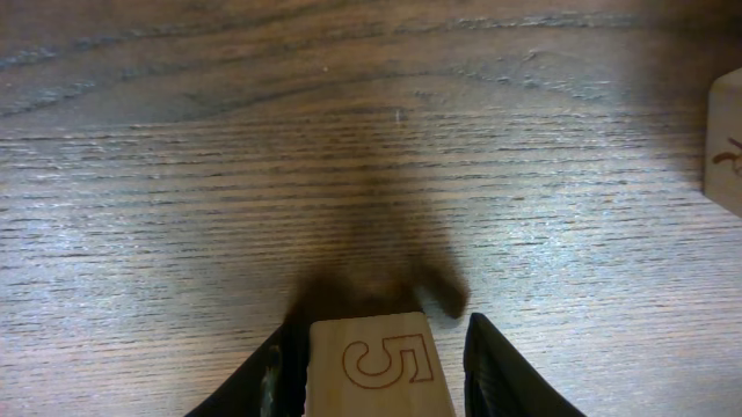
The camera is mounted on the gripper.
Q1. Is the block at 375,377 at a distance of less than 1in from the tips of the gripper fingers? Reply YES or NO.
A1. YES

